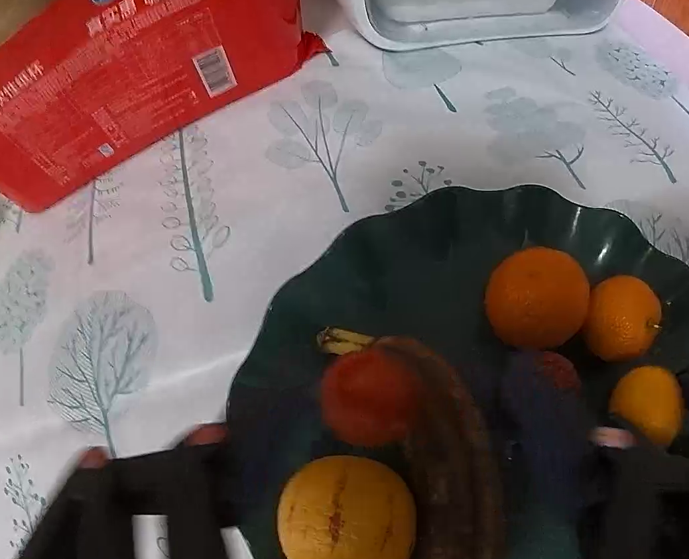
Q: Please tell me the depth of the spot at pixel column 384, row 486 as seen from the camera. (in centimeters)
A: 12 centimeters
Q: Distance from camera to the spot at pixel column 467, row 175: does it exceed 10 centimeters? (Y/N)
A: Y
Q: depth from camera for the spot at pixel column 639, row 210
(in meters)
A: 0.20 meters
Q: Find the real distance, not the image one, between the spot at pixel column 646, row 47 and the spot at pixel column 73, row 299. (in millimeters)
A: 524 millimeters
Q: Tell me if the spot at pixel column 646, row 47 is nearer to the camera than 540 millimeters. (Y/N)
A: Y
